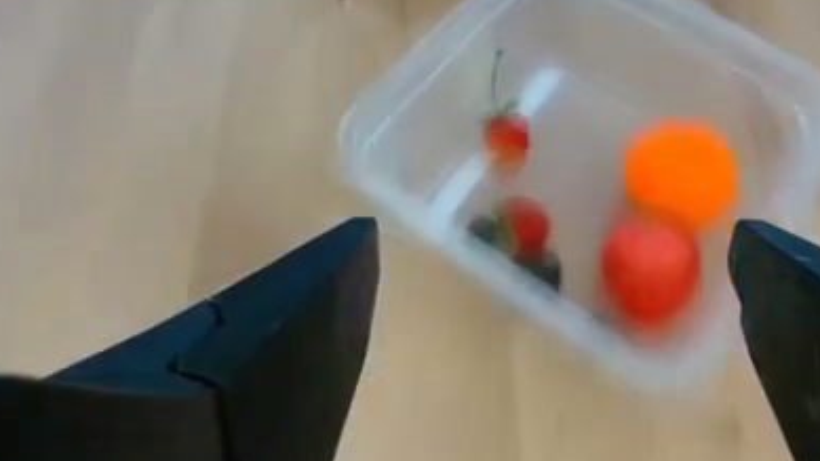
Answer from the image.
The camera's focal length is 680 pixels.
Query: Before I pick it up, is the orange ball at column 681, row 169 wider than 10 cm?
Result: No
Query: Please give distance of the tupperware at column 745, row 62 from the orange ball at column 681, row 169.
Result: 5.7 cm
